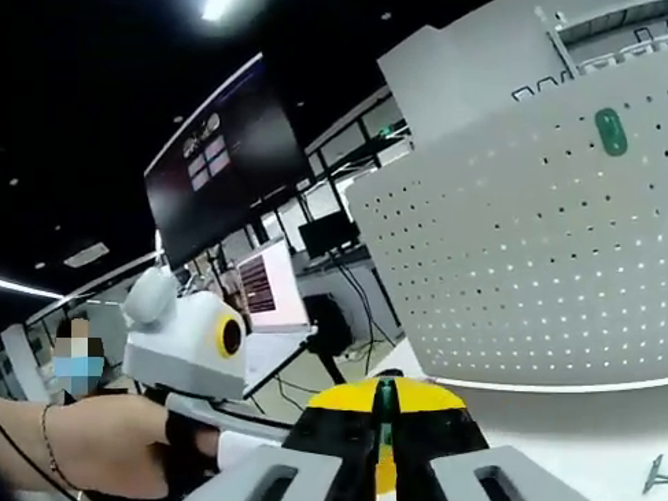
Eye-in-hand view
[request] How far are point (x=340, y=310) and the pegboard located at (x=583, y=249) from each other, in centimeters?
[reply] 259.7 cm
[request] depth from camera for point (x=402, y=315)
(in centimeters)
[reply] The camera is 46.1 cm from point (x=402, y=315).
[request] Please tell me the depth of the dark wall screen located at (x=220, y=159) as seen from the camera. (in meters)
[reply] Around 0.653 m.
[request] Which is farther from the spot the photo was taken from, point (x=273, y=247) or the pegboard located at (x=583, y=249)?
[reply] Probably point (x=273, y=247).
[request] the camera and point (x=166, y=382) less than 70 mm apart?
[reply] No.
